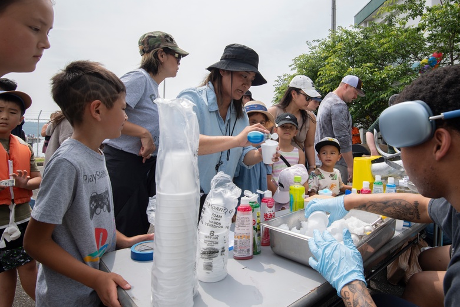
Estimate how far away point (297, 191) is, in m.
2.207
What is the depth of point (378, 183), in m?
2.623
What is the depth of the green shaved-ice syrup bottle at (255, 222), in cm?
166.3
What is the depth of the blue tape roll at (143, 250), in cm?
155.3
